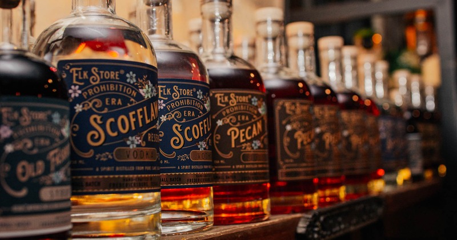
nearer the camera, the point at (x=348, y=120) or the glass bottle at (x=285, y=120)	The glass bottle at (x=285, y=120)
nearer the camera, the bottle cap at (x=299, y=28) or the point at (x=22, y=108)	The point at (x=22, y=108)
nearer the camera, the cork stopper at (x=269, y=22) or the point at (x=83, y=46)	The point at (x=83, y=46)
depth of the point at (x=307, y=111)	94.7 cm
3D distance between the cork stopper at (x=269, y=22) and the glass bottle at (x=285, y=120)	12.1 cm
Euclidean distance the bottle cap at (x=299, y=28) to the point at (x=307, y=111)	16.4 cm
